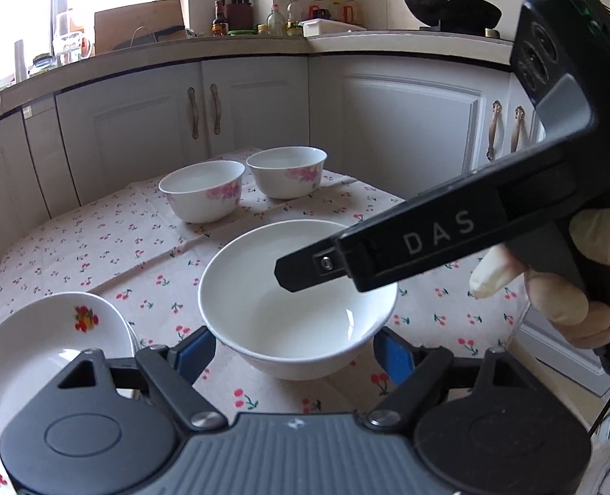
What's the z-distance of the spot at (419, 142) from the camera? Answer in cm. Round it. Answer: About 71cm.
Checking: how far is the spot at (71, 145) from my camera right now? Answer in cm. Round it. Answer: About 51cm.
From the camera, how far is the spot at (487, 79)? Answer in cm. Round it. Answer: About 50cm.
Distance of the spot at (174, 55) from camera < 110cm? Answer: Yes.
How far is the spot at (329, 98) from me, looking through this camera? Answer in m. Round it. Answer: About 0.87m.
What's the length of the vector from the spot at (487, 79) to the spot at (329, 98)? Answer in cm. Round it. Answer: About 49cm.
